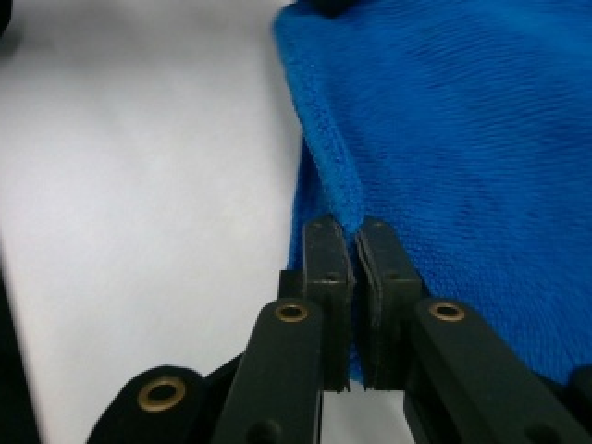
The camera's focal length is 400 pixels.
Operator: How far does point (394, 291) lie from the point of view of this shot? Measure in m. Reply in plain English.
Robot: From where the picture was taken, point (394, 291) is about 0.073 meters away.
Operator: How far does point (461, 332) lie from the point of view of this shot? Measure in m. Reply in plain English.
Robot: From where the picture was taken, point (461, 332) is about 0.062 meters away.
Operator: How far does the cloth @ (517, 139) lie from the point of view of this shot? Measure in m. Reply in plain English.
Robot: From where the picture was taken, the cloth @ (517, 139) is about 0.129 meters away.
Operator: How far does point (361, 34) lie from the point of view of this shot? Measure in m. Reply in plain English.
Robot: From where the picture was taken, point (361, 34) is about 0.169 meters away.
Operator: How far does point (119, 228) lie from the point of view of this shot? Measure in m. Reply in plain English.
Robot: From where the picture was taken, point (119, 228) is about 0.149 meters away.
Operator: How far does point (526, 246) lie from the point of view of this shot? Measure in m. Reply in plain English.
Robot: From where the picture was taken, point (526, 246) is about 0.110 meters away.
